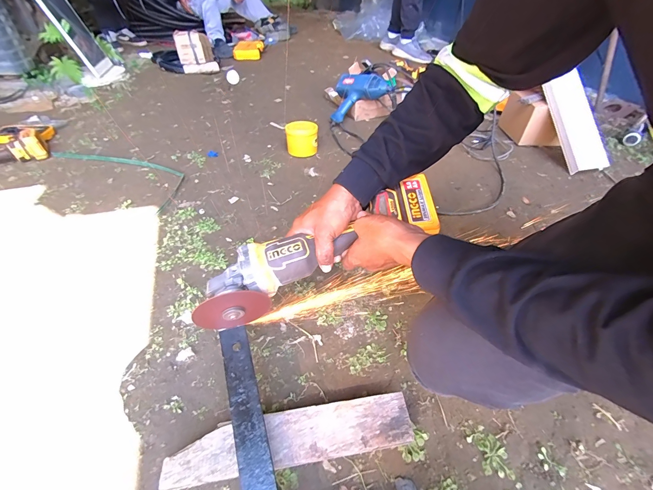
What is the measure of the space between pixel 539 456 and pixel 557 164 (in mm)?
1007

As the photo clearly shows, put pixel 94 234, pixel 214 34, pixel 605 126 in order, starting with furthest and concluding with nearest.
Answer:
pixel 214 34 > pixel 605 126 > pixel 94 234

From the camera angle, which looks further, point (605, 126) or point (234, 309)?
point (605, 126)

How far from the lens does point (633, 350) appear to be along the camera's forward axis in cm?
19.3

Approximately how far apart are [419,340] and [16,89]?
6.811ft

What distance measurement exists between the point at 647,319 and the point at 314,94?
1.63 m

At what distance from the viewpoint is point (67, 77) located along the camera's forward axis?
4.692 ft

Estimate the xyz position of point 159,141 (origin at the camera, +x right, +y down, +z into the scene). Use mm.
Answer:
(-637, -394, 1139)

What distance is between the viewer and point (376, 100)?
1279 millimetres

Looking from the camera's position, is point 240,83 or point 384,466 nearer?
point 384,466

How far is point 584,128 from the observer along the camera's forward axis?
1.16 m

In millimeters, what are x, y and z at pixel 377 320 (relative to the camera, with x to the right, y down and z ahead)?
(99, 147, 582)

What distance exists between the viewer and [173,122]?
130.1 centimetres

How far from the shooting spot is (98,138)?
1142 millimetres

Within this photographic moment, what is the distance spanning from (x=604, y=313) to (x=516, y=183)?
0.89m

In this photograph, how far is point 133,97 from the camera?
57.06 inches

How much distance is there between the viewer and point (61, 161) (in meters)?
1.00

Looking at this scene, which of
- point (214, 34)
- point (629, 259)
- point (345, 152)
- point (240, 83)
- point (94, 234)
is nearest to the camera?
point (629, 259)

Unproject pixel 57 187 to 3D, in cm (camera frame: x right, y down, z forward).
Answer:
(-81.1, -17.3, 90.0)

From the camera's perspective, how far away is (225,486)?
1.288ft

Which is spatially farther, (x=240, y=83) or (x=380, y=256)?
(x=240, y=83)

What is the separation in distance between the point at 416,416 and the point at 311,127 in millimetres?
914

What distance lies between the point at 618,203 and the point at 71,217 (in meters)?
1.14
